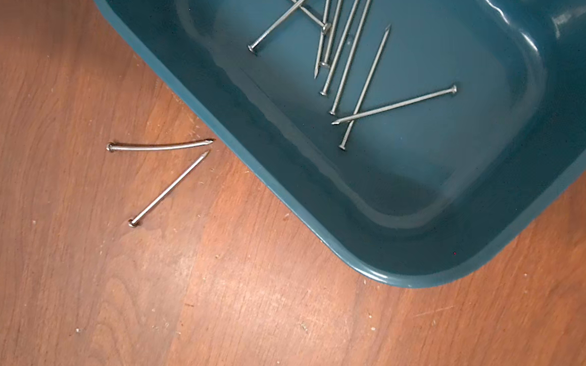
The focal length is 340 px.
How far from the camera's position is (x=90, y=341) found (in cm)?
25.9

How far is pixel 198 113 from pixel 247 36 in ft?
0.27

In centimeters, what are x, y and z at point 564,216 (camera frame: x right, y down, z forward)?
(15.9, 1.8, 18.0)

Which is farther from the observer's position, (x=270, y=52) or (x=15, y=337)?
(x=15, y=337)

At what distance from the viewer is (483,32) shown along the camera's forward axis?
0.18 metres

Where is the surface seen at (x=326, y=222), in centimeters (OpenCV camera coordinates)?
(1.6, 1.7, 15.5)

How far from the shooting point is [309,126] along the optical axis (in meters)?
0.21

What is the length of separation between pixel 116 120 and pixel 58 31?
0.07 m

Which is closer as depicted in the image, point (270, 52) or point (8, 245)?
point (270, 52)

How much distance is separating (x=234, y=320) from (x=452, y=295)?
0.14 metres

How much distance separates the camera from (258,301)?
228 millimetres

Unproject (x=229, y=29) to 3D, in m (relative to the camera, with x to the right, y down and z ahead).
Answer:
(-0.037, -0.086, 0.219)

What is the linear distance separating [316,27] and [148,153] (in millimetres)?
132

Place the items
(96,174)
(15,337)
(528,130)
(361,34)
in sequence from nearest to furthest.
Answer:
(528,130)
(361,34)
(96,174)
(15,337)

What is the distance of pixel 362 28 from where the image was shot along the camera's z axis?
20.0cm

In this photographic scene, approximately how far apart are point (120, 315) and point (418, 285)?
21.3cm

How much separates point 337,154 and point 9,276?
0.832ft

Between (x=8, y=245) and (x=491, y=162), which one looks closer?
(x=491, y=162)

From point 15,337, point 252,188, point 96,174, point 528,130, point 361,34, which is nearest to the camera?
point 528,130

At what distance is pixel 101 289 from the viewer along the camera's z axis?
25.4cm

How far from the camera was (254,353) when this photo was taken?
0.23 m

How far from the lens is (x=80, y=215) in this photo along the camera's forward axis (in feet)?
0.83

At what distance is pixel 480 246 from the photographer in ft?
0.45
